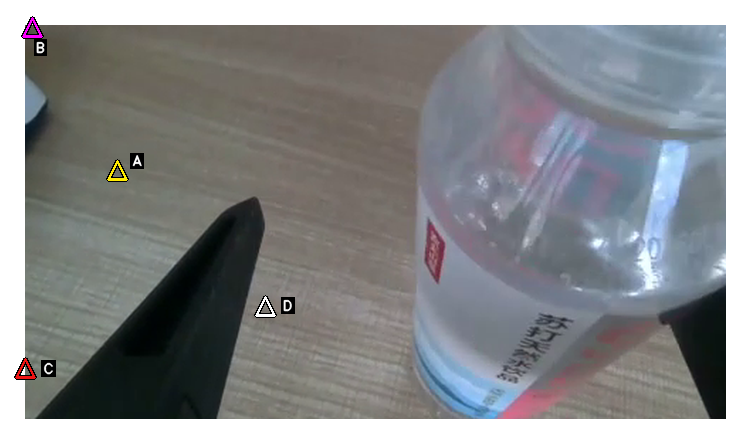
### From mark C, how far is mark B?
8.8 inches

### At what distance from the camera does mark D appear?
8.3 inches

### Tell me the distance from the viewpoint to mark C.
7.6 inches

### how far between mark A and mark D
4.5 inches

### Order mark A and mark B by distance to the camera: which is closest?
Mark A

